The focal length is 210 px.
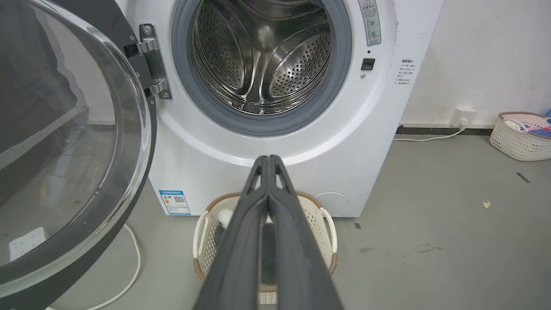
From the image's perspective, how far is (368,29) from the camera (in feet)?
1.21

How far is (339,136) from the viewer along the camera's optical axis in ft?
1.61

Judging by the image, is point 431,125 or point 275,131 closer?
point 275,131

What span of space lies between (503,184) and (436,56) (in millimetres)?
611

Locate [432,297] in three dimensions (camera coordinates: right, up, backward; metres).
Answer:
(0.401, -0.340, -0.513)

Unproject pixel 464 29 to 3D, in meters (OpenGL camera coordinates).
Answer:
(0.773, 0.554, -0.802)

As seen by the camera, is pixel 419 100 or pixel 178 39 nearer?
pixel 178 39

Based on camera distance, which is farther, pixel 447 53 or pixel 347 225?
pixel 447 53

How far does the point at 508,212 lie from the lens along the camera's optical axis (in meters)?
0.71

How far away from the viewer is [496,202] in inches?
29.66

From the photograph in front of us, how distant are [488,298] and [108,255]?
104.3cm

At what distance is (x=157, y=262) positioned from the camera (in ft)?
1.87

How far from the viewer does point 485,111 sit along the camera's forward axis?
102.0 centimetres

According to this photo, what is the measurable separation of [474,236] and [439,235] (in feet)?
0.40

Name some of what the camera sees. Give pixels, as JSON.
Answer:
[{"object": "door", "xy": [65, 151]}]

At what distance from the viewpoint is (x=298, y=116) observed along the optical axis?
476mm

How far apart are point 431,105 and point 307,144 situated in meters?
0.88

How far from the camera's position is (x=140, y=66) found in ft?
1.17
